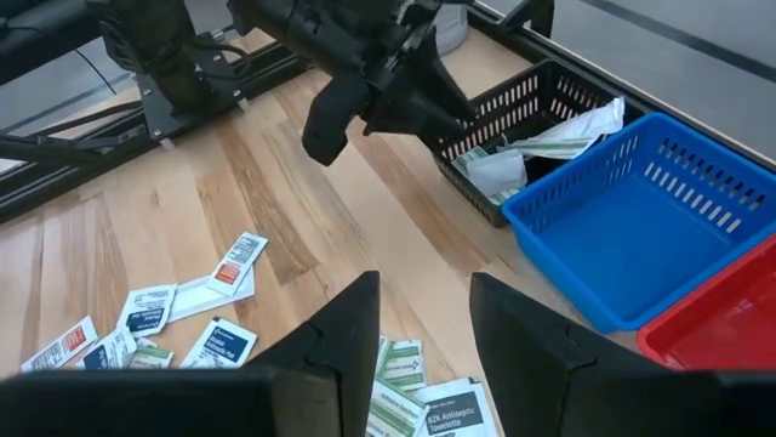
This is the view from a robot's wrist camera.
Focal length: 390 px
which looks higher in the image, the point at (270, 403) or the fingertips The fingertips
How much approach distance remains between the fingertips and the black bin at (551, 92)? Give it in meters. Approx. 0.30 m
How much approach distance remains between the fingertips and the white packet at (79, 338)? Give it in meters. Approx. 0.20 m
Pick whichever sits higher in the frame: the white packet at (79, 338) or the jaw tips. The jaw tips
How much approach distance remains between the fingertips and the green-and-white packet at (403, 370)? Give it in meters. Approx. 0.13 m
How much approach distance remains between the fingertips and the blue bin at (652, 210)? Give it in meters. Approx. 0.20 m
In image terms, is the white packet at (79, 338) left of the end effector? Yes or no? Yes
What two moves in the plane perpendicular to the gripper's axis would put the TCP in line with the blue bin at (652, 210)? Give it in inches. Right 8 in, down 2 in
